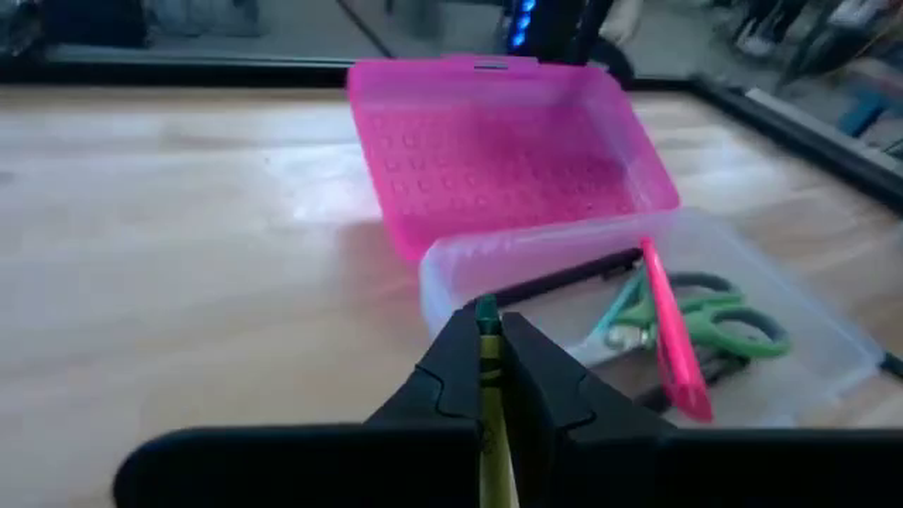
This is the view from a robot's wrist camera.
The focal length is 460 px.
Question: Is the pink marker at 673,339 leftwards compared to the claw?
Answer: Nope.

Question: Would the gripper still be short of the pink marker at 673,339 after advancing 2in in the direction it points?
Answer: Yep.

